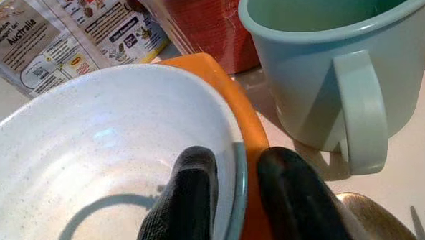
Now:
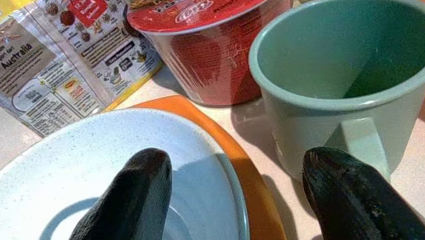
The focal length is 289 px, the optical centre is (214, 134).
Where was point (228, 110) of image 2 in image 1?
[233, 78]
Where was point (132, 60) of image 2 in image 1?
[137, 37]
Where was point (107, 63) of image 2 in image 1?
[112, 39]
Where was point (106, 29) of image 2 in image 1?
[108, 4]
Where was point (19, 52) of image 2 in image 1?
[24, 27]
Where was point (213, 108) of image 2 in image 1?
hidden
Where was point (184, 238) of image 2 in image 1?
hidden
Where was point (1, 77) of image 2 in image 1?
[8, 54]
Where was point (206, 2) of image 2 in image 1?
out of view
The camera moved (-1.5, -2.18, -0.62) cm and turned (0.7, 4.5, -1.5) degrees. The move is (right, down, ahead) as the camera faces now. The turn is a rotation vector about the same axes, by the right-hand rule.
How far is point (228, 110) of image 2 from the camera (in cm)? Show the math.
Match in image 1: (233, 78)
Lens distortion: small
Without the rotation = (233, 78) rotated by (-0.7, -4.5, 1.5) degrees = (212, 82)
Disparity in y = 82 - 110 = -28 px
Pixels from centre = 82 - 134 = -52 px
Depth = (focal length * move down - pixels from centre * move ahead) / disparity = (289 * (-2.18) - (-52) * (-0.62)) / (-28) = (-630.02 - 32.24) / (-28) = -662.26 / (-28) = 23.7 cm
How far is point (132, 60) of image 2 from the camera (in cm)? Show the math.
Match in image 1: (137, 37)
Lens distortion: small
Without the rotation = (137, 37) rotated by (-0.7, -4.5, 1.5) degrees = (115, 36)
Disparity in y = 36 - 60 = -24 px
Pixels from centre = 36 - 134 = -98 px
Depth = (focal length * move down - pixels from centre * move ahead) / disparity = (289 * (-2.18) - (-98) * (-0.62)) / (-24) = (-630.02 - 60.76) / (-24) = -690.78 / (-24) = 28.8 cm
